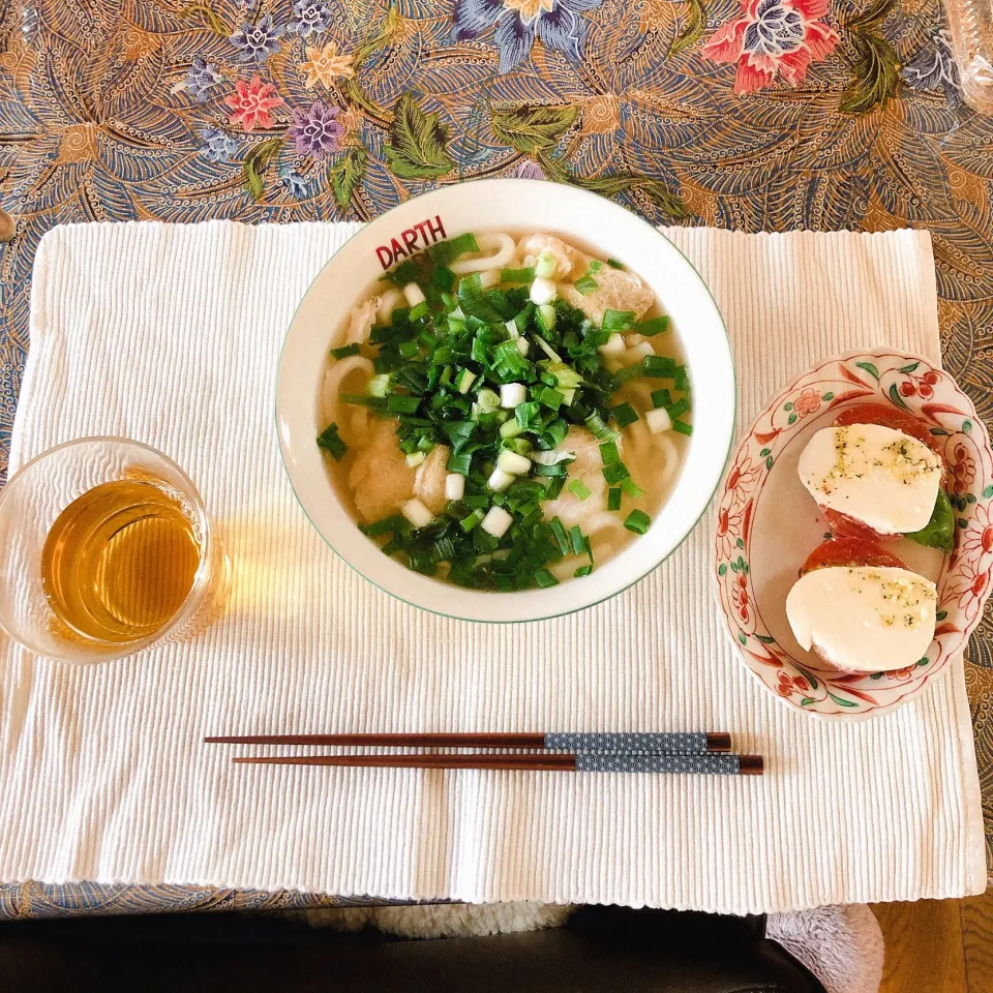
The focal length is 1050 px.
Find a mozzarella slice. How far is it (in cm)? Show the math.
Pixel: (864, 615)
Endpoints: (786, 608), (933, 623)
Span in pixels = sqrt((933 - 786)**2 + (623 - 608)**2) = 148 px
Real span ~ 5.8 cm
Depth = focal length * real span / span in pixels = 1050 * 5.8 / 148 = 41.1 cm
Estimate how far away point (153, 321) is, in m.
0.482
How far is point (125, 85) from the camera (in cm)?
52.4
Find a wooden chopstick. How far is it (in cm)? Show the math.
Pixel: (530, 760)
Endpoints: (232, 760), (761, 764)
Span in pixels = sqrt((761 - 232)**2 + (764 - 760)**2) = 529 px
Real span ~ 21.8 cm
Depth = focal length * real span / span in pixels = 1050 * 21.8 / 529 = 43.3 cm
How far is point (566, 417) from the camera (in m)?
0.448
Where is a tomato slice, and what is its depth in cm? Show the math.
Pixel: (849, 553)
Endpoints: (808, 555), (901, 560)
Span in pixels = sqrt((901 - 808)**2 + (560 - 555)**2) = 93 px
Real span ~ 3.8 cm
Depth = focal length * real span / span in pixels = 1050 * 3.8 / 93 = 42.9 cm
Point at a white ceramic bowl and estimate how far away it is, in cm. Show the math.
Pixel: (509, 216)
Endpoints: (276, 409), (729, 353)
Span in pixels = sqrt((729 - 276)**2 + (409 - 353)**2) = 456 px
Real span ~ 18.4 cm
Depth = focal length * real span / span in pixels = 1050 * 18.4 / 456 = 42.4 cm
